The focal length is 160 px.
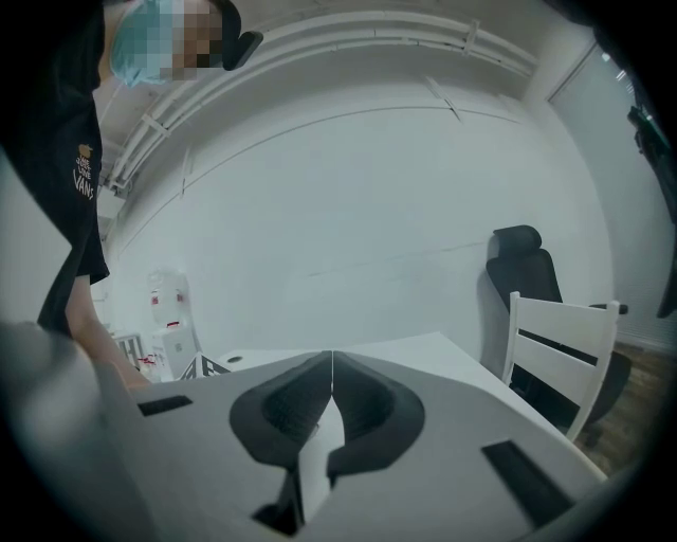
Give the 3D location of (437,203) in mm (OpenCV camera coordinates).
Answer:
(551, -372, 763)

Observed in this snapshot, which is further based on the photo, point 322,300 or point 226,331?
point 226,331

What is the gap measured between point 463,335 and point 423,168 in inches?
38.52

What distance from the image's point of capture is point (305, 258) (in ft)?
2.831

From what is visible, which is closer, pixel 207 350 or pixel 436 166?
pixel 436 166

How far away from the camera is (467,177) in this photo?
73.3 cm

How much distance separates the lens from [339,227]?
840 mm

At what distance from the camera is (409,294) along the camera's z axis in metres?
0.774

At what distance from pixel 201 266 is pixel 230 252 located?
0.325 m

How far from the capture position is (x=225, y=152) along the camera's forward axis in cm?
101.2

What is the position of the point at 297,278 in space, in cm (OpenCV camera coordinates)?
(-22.2, 4.5, 86.6)

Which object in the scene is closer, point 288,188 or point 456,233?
point 456,233

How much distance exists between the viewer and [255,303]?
0.904 metres

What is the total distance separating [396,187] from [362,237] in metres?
0.348

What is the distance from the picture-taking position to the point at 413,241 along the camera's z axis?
78.0cm

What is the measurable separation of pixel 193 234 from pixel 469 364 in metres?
1.748

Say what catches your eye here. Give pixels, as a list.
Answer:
- black office chair (524, 275)

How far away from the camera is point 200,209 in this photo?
3.344ft
